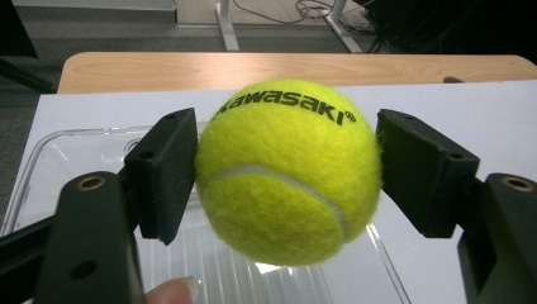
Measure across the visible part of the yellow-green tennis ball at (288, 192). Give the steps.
Physical size ≈ 5.3 cm
Endpoints: (288, 80), (288, 265)
Apparent size = 265 − 80 = 185 px
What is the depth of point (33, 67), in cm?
116.8
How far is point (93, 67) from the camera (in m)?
0.32
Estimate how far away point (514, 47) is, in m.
1.19
